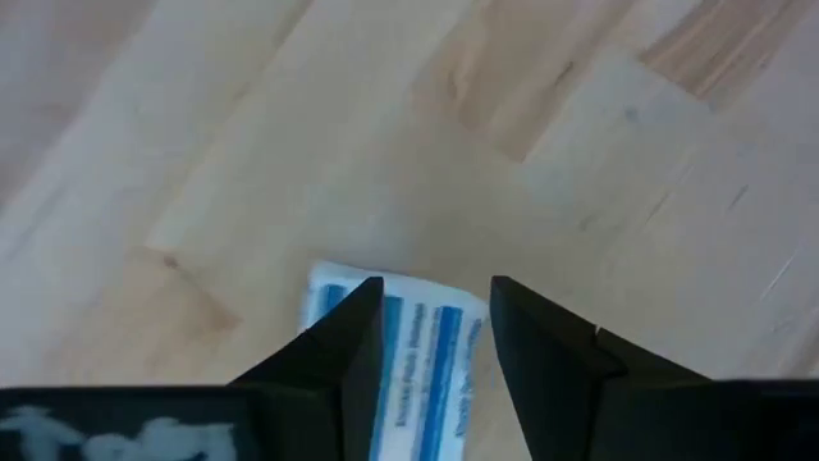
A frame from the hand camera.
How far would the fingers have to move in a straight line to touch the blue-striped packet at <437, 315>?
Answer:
19 millimeters
